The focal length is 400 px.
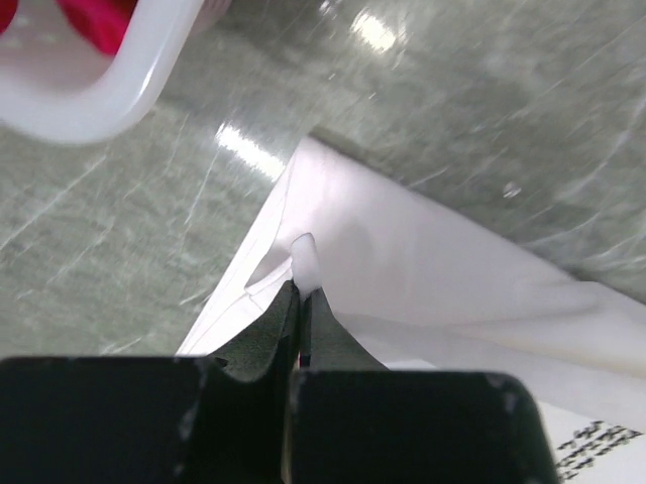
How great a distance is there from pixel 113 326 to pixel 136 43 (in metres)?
0.241

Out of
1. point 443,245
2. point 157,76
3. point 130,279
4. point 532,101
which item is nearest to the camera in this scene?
point 157,76

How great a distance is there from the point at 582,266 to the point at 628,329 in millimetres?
44

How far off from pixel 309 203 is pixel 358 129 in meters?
0.048

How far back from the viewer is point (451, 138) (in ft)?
0.627

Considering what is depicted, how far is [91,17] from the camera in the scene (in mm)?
125

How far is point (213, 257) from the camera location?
0.801ft

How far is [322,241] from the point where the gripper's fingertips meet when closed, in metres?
0.080

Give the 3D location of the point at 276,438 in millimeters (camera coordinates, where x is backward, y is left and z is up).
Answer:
(-64, 7, -32)

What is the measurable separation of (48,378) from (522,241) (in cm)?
21.3

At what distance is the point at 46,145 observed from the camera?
0.771 ft

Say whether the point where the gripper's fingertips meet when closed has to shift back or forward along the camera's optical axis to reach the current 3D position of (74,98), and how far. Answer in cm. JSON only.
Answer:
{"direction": "back", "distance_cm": 4.2}

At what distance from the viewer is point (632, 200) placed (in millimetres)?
186

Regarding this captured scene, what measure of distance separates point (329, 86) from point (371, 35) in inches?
1.16

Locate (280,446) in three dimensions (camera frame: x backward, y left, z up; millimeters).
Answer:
(-68, 7, -35)

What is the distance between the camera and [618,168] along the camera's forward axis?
0.597 feet

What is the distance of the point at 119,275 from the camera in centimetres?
26.4

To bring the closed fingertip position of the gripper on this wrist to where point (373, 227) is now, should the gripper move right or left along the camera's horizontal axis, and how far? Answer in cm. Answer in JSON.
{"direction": "right", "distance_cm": 3.5}

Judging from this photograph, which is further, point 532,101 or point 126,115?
point 532,101

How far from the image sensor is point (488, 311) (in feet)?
0.736

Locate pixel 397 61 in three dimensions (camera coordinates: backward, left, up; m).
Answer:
(-0.182, -0.035, 0.085)

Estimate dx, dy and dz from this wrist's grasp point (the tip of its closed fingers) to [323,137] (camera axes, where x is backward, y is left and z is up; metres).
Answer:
(-0.053, -0.007, 0.073)

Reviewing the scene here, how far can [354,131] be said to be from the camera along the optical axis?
19.8 cm

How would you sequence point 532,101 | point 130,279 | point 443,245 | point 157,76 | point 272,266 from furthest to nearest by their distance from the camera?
point 130,279 > point 272,266 > point 443,245 > point 532,101 > point 157,76

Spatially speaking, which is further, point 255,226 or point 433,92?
point 255,226

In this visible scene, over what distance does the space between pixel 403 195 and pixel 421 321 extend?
80mm
